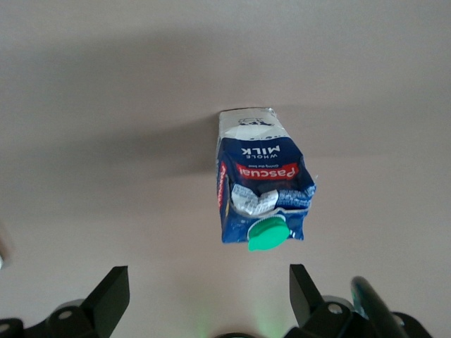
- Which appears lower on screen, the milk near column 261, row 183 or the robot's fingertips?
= the robot's fingertips
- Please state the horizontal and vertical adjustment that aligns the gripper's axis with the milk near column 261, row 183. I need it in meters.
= 0.036 to the right, 0.045 up
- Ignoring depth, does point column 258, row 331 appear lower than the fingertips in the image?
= yes
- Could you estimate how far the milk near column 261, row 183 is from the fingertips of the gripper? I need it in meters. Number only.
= 0.073
